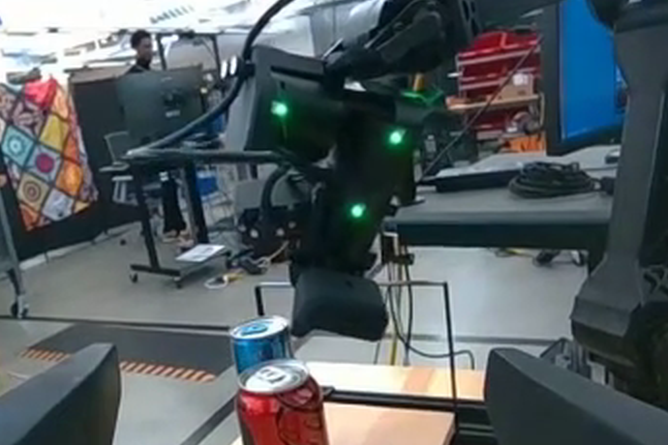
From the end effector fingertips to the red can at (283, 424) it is 0.36 meters.
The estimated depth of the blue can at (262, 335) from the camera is 0.54 meters.
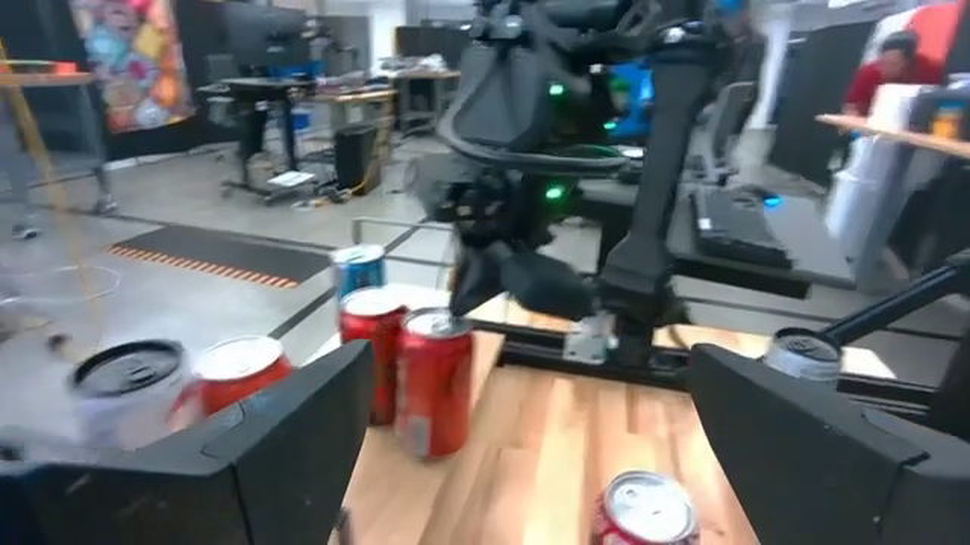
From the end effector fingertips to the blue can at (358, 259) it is 0.41 meters.
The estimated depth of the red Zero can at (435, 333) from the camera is 0.40 meters.
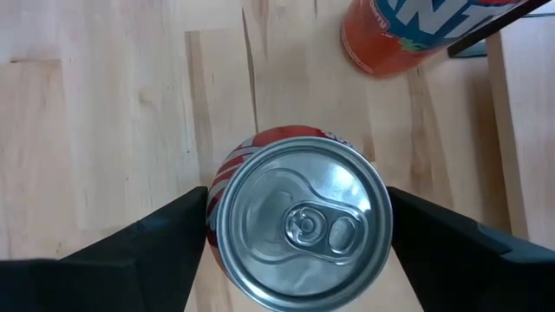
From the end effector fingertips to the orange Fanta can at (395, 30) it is 0.11 meters.
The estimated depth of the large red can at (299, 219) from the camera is 0.09 meters.
